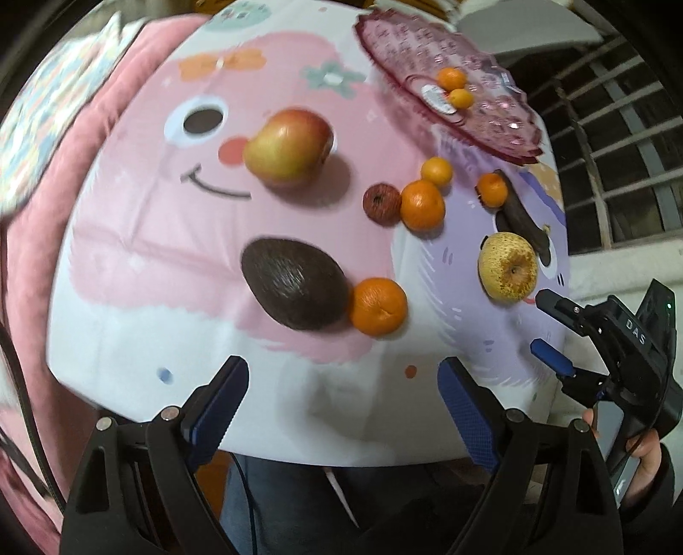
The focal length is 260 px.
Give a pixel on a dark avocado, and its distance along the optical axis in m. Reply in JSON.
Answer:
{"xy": [294, 282], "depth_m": 0.158}

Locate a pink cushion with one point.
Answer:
(106, 107)

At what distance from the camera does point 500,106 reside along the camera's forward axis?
26.2cm

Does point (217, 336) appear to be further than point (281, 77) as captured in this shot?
No

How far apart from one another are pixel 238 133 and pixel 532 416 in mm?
510

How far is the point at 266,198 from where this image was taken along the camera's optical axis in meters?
0.205

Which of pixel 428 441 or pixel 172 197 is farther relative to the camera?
pixel 428 441

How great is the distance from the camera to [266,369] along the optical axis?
0.640 feet

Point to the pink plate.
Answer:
[401,47]

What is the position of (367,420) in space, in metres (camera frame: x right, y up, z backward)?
(0.024, -0.116, -0.213)

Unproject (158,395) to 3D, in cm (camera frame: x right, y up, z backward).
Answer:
(-15.2, -8.8, -16.8)

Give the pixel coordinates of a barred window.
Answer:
(597,107)

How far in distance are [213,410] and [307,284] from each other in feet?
0.319

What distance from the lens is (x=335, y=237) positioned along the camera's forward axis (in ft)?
0.713

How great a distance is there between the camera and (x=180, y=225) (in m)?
0.184

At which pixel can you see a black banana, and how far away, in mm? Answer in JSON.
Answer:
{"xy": [519, 218], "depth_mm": 253}

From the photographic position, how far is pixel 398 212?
216 millimetres

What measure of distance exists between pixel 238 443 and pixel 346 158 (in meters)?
0.273

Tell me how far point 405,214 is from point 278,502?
0.362 meters

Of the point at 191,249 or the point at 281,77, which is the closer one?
the point at 191,249

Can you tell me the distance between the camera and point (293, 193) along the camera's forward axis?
8.30 inches

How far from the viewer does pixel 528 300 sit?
0.915 feet

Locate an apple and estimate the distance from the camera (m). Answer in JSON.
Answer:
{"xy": [287, 147], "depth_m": 0.153}
